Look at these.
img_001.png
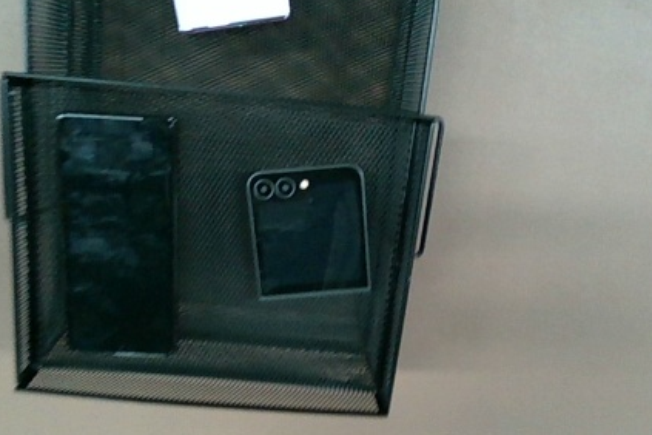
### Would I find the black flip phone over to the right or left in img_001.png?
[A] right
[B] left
B

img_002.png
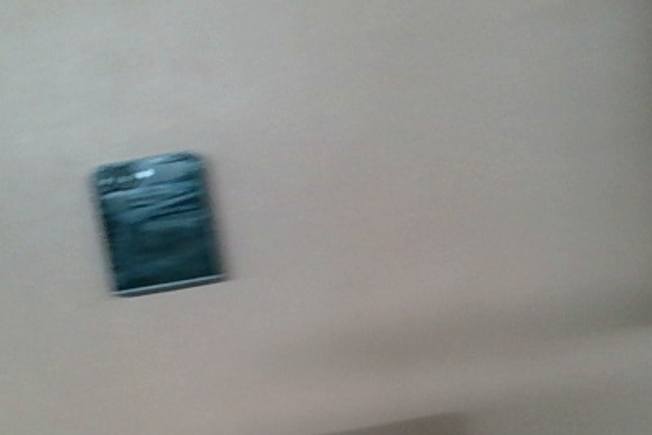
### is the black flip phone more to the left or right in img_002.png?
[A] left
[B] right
A

